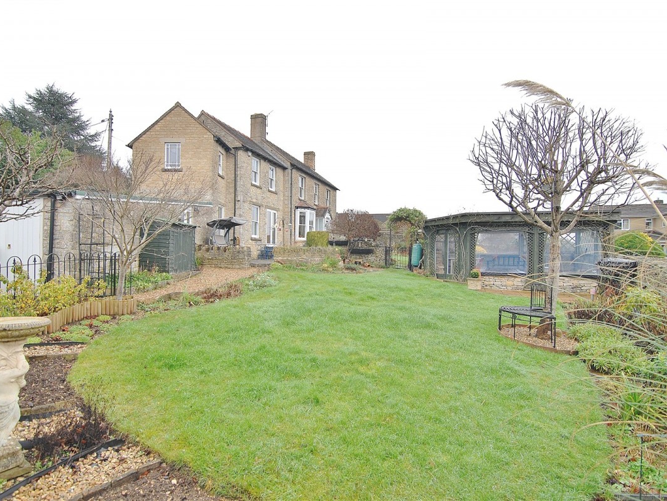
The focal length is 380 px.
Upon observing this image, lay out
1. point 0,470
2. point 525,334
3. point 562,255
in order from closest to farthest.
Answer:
point 0,470
point 525,334
point 562,255

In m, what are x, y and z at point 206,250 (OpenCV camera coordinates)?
(-5.80, -0.01, 17.14)

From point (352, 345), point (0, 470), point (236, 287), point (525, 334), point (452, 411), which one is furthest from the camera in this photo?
point (236, 287)

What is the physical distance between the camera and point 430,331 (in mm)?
7303

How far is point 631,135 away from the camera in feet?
28.9

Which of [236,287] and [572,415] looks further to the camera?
[236,287]

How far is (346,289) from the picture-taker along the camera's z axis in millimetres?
11825

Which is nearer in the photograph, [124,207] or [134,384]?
[134,384]

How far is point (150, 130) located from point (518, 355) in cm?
1882

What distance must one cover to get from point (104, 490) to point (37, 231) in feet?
37.6

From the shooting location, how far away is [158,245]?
13406 millimetres

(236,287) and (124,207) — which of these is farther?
(236,287)

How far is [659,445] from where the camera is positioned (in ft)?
11.1

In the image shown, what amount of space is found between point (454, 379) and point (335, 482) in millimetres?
2578

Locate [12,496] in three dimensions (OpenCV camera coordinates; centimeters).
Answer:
(-225, 172, 259)

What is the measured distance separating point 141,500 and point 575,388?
4.96 m

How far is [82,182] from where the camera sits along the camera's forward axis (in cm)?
1229

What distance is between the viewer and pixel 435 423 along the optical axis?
384 centimetres

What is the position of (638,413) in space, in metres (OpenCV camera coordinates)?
(3.08, 1.65, 3.97)

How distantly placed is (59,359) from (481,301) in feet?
35.2

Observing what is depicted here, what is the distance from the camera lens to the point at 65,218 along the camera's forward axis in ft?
38.2

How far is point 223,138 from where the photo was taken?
20.8 meters

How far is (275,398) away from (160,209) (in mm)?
7906
